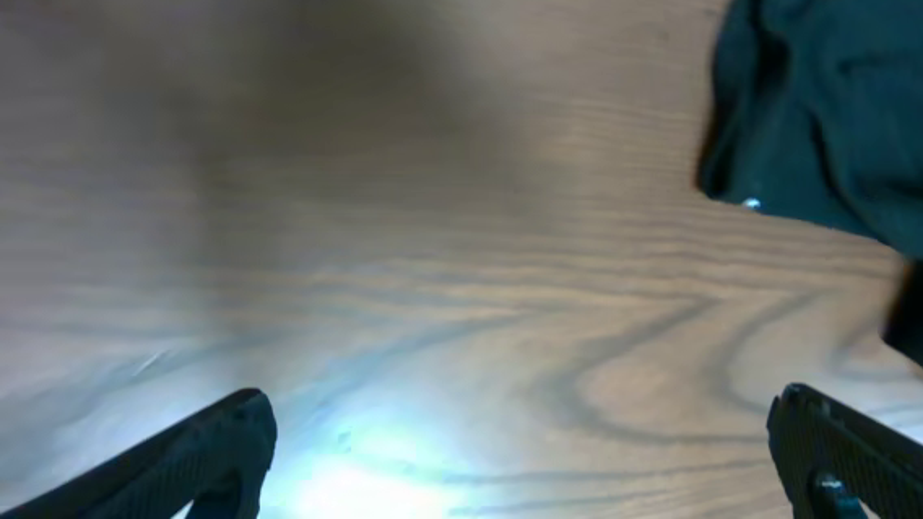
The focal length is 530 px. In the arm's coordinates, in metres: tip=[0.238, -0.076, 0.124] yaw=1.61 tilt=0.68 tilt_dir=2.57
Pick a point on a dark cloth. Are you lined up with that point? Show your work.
Dark cloth: pixel (871, 142)
Where the gripper would land if it went straight down: (383, 332)
Offset right in the image ≈ 0.314 m
Offset up in the image ≈ 0.113 m
Image right, in the arm's axes = (cos(yaw), sin(yaw)) = (cos(1.61), sin(1.61)) = (-0.039, 0.999)
Image up, in the arm's axes = (-sin(yaw), cos(yaw)) = (-0.999, -0.039)
Move = offset right × image right + offset up × image up = 0.314 × (-0.039, 0.999) + 0.113 × (-0.999, -0.039) = (-0.125, 0.309) m
Goal = tip + move = (0.238, -0.076) + (-0.125, 0.309) = (0.113, 0.233) m
Distance to move = √((-0.125)² + 0.309²) = 0.333 m
Lined up (within 0.02 m)? 0.333 ≥ 0.02, so no
